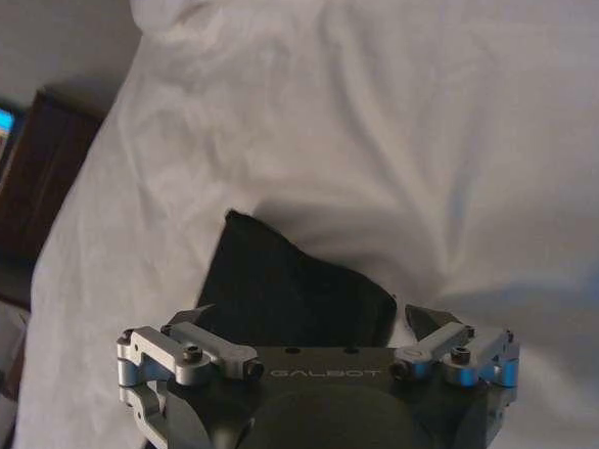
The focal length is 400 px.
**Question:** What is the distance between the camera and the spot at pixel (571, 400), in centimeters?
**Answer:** Depth: 16.6 centimeters.

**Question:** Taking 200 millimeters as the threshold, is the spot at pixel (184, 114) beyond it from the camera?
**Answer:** Yes.

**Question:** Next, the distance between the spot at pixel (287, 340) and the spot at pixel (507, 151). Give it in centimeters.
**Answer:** It's about 17.0 centimeters.

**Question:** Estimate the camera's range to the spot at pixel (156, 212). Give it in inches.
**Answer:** 23.1 inches, roughly.

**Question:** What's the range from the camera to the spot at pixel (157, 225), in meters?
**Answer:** Looks like 0.571 meters.

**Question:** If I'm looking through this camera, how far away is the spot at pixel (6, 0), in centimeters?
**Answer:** Its depth is about 263.2 centimeters.

